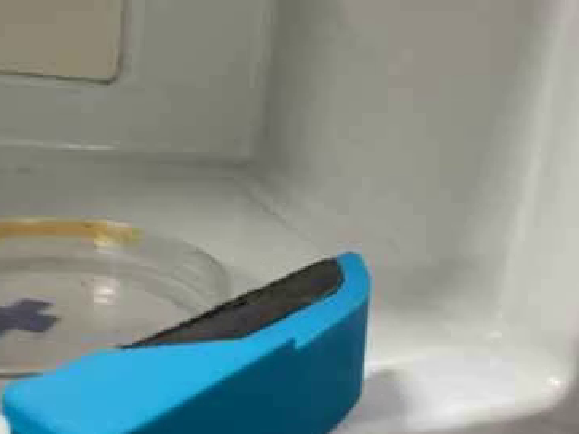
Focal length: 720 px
Tell me if the surface at column 230, row 82 is farther away than the surface at column 310, row 254. True or false?
Answer:
True
What's the distance from my viewpoint to the surface at column 439, row 248? I need it in centimetres. A rough figure will do.
Answer:
Around 26 centimetres
Depth difference? the surface at column 208, row 123 vs. the surface at column 509, row 51. I need it in centimetres. A rough figure will do.
Answer:
Around 17 centimetres
